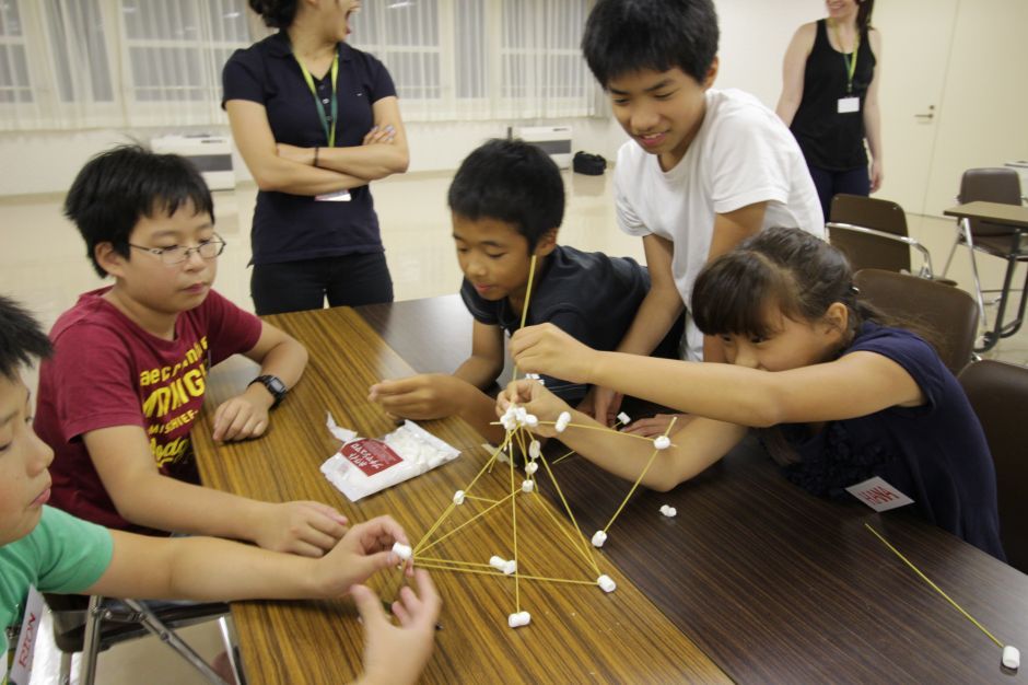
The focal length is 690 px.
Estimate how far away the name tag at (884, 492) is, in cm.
114.4
